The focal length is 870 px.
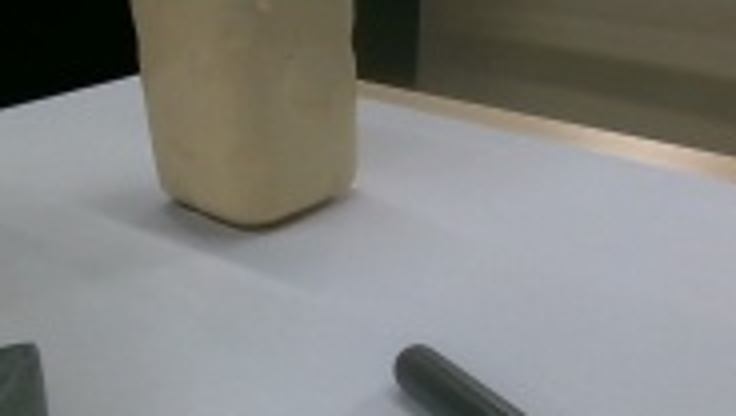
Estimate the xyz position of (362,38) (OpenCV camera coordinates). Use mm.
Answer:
(-8, -260, 1392)

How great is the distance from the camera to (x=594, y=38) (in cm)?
159.4

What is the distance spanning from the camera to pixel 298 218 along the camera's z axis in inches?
16.75

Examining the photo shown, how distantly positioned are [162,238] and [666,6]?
4.221 ft

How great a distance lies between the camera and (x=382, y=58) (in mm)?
1438

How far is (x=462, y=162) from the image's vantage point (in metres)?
0.488

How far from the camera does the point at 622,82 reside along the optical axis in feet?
5.196

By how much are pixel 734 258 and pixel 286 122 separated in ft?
0.671

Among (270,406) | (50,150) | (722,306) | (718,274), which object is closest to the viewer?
(270,406)

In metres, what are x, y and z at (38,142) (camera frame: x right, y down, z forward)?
(-0.204, -0.039, 0.553)

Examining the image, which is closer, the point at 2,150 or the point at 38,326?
the point at 38,326

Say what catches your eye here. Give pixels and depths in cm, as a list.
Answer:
- cup [246, 86]: 38.2 cm

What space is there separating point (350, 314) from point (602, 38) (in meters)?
1.360

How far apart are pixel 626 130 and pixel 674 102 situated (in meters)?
0.103

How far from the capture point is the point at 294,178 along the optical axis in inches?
16.23

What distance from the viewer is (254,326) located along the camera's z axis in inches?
13.03

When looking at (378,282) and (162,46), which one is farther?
(162,46)

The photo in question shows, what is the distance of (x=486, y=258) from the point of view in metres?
0.377
